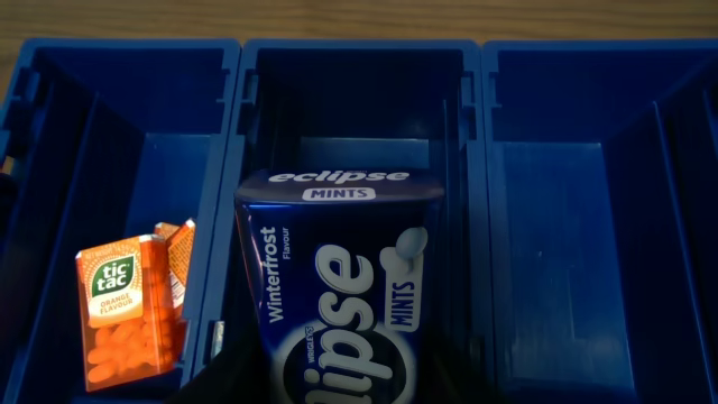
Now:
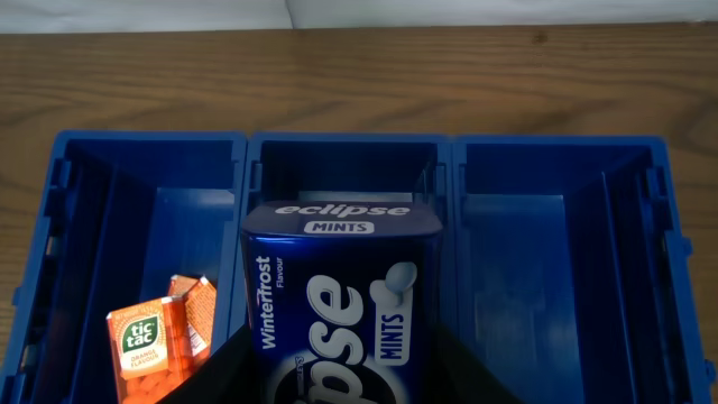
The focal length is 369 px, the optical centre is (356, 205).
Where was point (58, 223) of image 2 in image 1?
[23, 142]
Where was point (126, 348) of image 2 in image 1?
[95, 292]
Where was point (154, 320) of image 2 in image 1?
[129, 260]
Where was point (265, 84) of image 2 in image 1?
[269, 28]
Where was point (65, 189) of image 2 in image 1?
[31, 103]
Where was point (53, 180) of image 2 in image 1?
[16, 90]
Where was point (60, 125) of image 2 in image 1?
hidden
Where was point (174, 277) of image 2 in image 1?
[159, 225]
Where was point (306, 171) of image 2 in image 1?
[310, 102]
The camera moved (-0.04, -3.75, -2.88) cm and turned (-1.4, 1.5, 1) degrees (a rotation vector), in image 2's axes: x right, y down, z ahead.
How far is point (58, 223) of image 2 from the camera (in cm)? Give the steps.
Same point in image 1: (23, 142)
Lens distortion: small
Corrected for the turn = (23, 142) rotated by (1.4, -1.5, -1) degrees = (2, 137)
Disparity in y = 137 - 223 = -86 px
Pixels from centre = 137 - 205 = -68 px
Depth = (focal length * move down - pixels from centre * move ahead) / disparity = (369 * (-3.75) - (-68) * (-2.88)) / (-86) = (-1383.75 - 195.84) / (-86) = -1579.59 / (-86) = 18.4 cm
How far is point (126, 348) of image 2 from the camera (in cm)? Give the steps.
Same point in image 1: (95, 292)
Lens distortion: small
Corrected for the turn = (95, 292) rotated by (1.4, -1.5, -1) degrees = (83, 289)
Disparity in y = 289 - 348 = -59 px
Pixels from centre = 289 - 205 = 84 px
Depth = (focal length * move down - pixels from centre * move ahead) / disparity = (369 * (-3.75) - 84 * (-2.88)) / (-59) = (-1383.75 - (-241.92)) / (-59) = -1141.83 / (-59) = 19.4 cm
